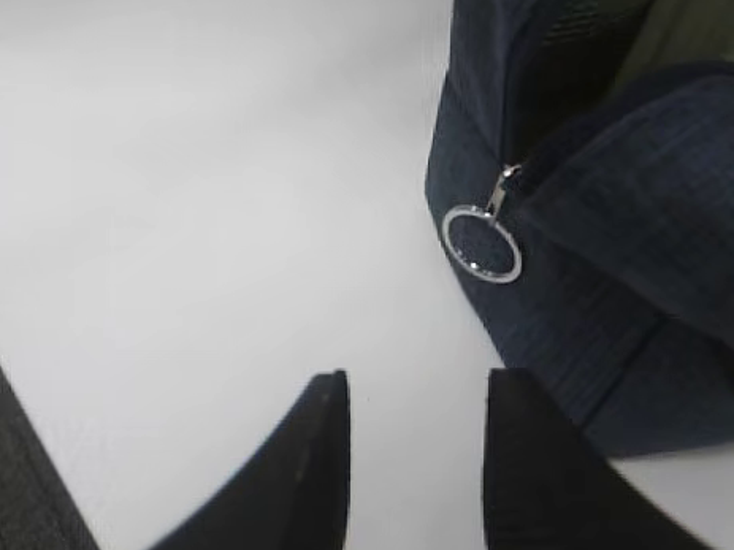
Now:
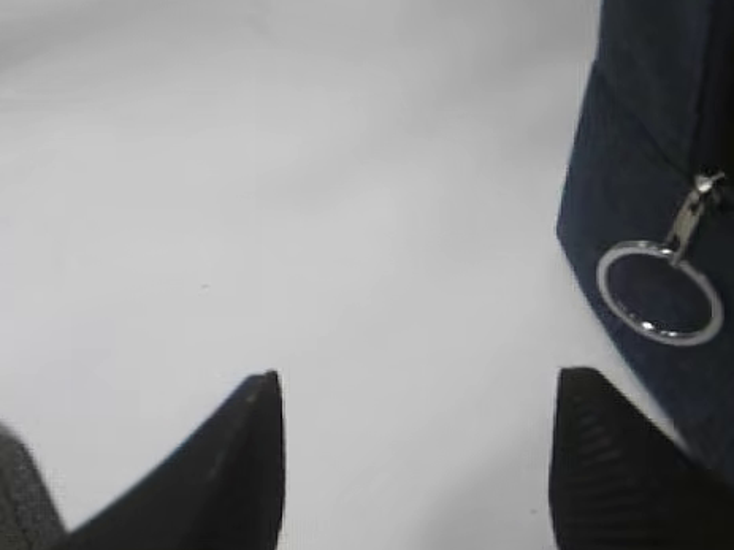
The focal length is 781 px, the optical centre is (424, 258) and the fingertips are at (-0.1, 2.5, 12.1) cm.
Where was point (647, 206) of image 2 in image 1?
[478, 181]
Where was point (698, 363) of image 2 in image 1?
[508, 296]
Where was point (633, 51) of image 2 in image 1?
[468, 73]
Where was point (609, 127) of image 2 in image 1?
[456, 122]
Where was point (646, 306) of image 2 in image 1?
[475, 252]
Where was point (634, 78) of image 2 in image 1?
[470, 90]
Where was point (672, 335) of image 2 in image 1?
[490, 274]
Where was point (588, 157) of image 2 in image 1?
[444, 141]
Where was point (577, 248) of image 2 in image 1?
[436, 207]
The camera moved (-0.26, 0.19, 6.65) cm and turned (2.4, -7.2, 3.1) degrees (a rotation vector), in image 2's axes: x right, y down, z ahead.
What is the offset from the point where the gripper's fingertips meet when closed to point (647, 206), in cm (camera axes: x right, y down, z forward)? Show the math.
Match in image 1: (478, 181)
Lens distortion: small
Corrected for the turn = (478, 181) rotated by (-2.4, 7.2, -3.1) degrees = (574, 207)
Parallax in x = 574 - 647 = -73 px
Pixels from centre = 574 - 424 = 150 px
Depth = (focal length * move right - pixels from centre * move ahead) / parallax = (781 * (-0.26) - 150 * 6.65) / (-73) = (-203.06 - 997.5) / (-73) = -1200.56 / (-73) = 16.4 cm
Right of the camera = (x - centre x) * depth / focal length = (647 - 424) * 16.4 / 781 = 4.7 cm
Down from the camera = (y - centre y) * depth / focal length = (206 - 258) * 16.4 / 781 = -1.1 cm
From the fingertips = (right, down, depth) - fingertips = (4.7, -1.1, 16.4) - (-0.1, 2.5, 12.1) = (4.8, -3.6, 4.3) cm
Between the fingers? no
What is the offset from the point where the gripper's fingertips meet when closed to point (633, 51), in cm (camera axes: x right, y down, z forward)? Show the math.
Match in image 1: (468, 73)
Lens distortion: small
Corrected for the turn = (468, 73) rotated by (-2.4, 7.2, -3.1) degrees = (557, 100)
Parallax in x = 557 - 633 = -76 px
Pixels from centre = 557 - 424 = 133 px
Depth = (focal length * move right - pixels from centre * move ahead) / parallax = (781 * (-0.26) - 133 * 6.65) / (-76) = (-203.06 - 884.45) / (-76) = -1087.51 / (-76) = 14.3 cm
Right of the camera = (x - centre x) * depth / focal length = (633 - 424) * 14.3 / 781 = 3.8 cm
Down from the camera = (y - centre y) * depth / focal length = (51 - 258) * 14.3 / 781 = -3.8 cm
From the fingertips = (right, down, depth) - fingertips = (3.8, -3.8, 14.3) - (-0.1, 2.5, 12.1) = (3.9, -6.3, 2.2) cm
Between the fingers? no
